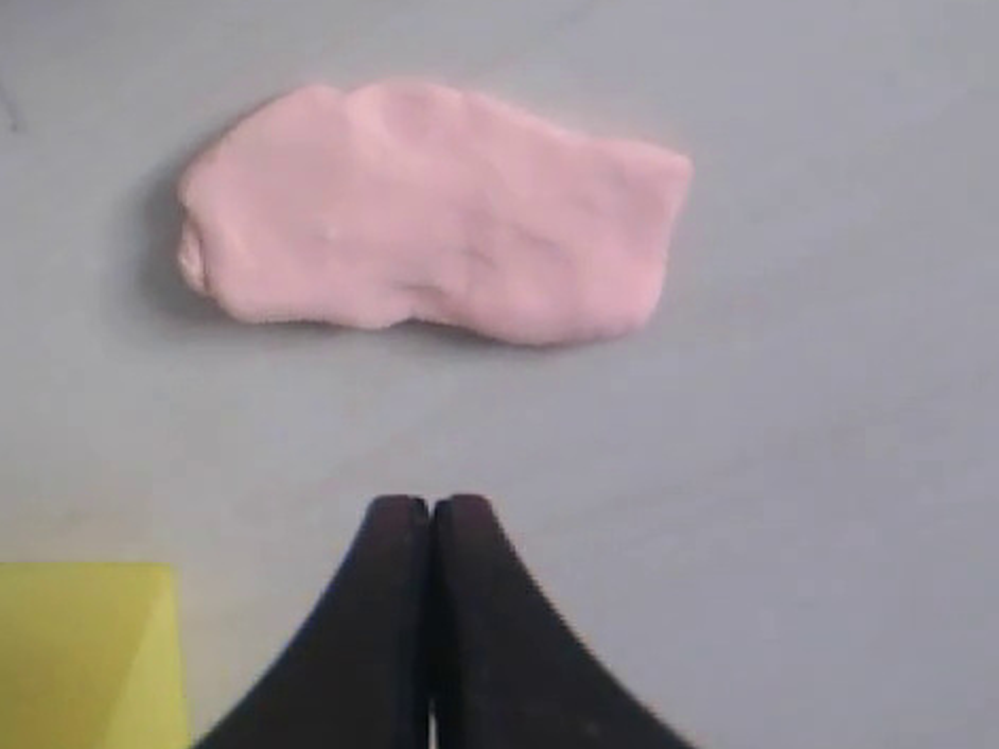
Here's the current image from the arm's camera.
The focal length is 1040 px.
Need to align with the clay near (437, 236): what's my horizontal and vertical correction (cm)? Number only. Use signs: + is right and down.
0.2, -2.1

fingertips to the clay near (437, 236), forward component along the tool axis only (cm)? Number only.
6.3

